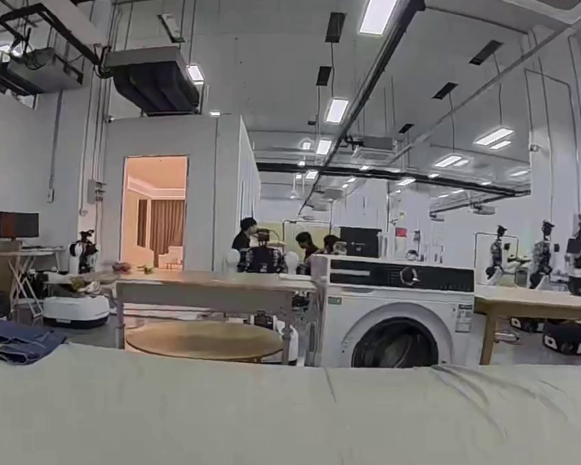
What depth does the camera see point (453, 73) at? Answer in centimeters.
~836 centimeters

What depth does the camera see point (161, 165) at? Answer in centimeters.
~670 centimeters

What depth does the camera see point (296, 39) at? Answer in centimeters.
~742 centimeters

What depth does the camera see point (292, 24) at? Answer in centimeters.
~696 centimeters

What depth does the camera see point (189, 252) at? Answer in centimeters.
~623 centimeters

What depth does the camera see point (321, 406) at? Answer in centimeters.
~68 centimeters

